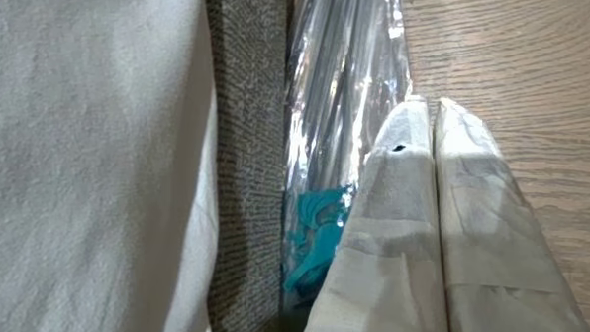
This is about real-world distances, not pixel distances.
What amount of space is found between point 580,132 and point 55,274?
1.752ft

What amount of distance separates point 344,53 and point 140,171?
1.349 feet

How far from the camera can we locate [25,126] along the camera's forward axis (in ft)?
0.492

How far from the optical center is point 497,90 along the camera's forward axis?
0.592 meters

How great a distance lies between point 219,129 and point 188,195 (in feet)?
0.196

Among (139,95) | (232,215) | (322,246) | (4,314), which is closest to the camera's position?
(4,314)

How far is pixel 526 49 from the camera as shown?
0.590 meters

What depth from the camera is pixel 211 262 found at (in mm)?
268

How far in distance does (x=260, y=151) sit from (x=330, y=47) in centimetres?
21.6

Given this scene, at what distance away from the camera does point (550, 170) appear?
1.906ft

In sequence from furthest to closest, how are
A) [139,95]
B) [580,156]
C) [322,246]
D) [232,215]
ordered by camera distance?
[580,156], [322,246], [232,215], [139,95]

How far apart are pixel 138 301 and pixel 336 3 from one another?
0.451 meters

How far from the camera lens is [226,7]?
0.317 metres

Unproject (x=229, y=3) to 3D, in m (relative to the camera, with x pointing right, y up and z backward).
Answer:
(-0.032, 0.080, -0.322)

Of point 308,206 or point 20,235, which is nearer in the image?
point 20,235

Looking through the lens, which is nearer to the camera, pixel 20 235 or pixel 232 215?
pixel 20 235

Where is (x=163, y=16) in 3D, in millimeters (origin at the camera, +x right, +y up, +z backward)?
(-45, 52, -230)

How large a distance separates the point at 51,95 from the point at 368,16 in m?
0.465

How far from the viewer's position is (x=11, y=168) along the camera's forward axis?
145mm

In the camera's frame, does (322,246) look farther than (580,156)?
No

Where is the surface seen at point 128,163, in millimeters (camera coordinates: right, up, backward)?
(-47, 1, -190)

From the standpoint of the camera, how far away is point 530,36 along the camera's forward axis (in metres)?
0.590

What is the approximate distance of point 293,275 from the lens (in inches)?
20.62
